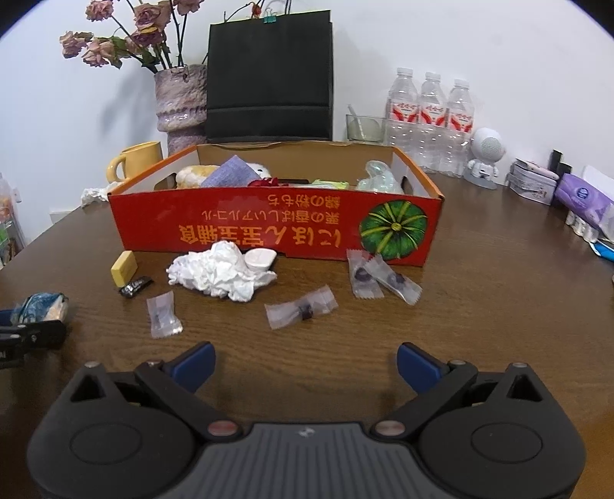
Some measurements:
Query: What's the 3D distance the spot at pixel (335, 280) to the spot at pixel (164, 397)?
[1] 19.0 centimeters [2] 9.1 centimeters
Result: [1]
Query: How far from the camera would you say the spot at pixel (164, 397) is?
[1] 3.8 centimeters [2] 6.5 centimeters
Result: [2]
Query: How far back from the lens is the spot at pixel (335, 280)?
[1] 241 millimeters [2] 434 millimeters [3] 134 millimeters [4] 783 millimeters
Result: [1]
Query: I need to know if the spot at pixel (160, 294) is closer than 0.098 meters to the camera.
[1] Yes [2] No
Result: [2]
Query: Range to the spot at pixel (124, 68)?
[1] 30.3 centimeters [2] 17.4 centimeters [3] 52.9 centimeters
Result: [3]
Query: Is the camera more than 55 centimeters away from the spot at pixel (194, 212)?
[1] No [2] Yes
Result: [1]
